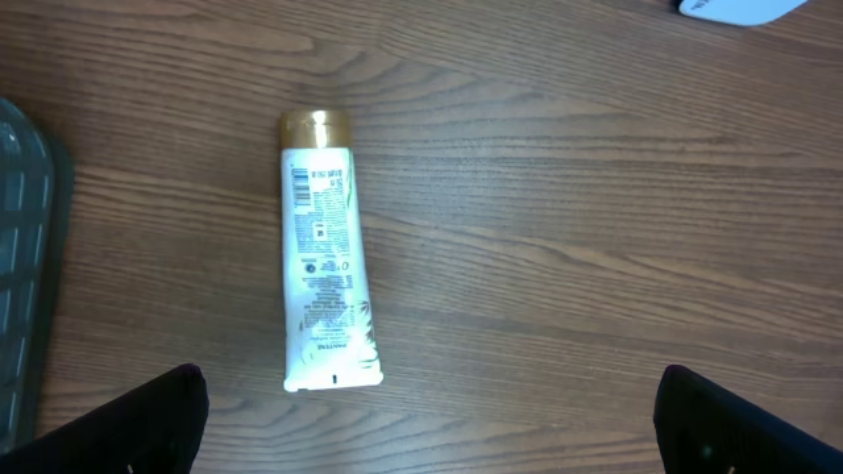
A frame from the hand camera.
> how far left-right is the barcode at <299, 173> relative to the hand
(Unit: cm) Use signs: + is left.
+8.3
> Compute the distance from the fingertips to the white tube at <332, 350>. (Unit: cm)
24.4
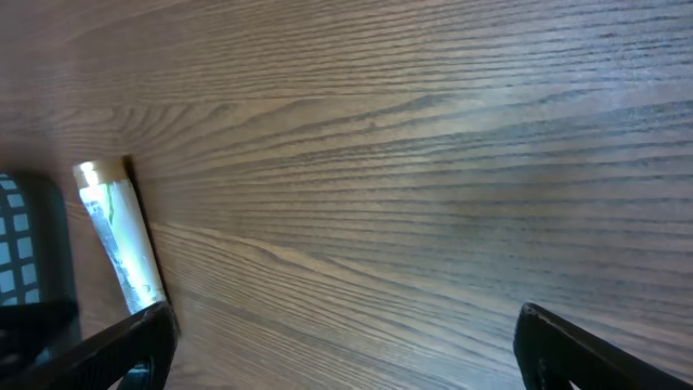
> how far left-right is the tube at <106, 191> relative to the hand
(Unit: cm) Use signs: + is left.
+24.6
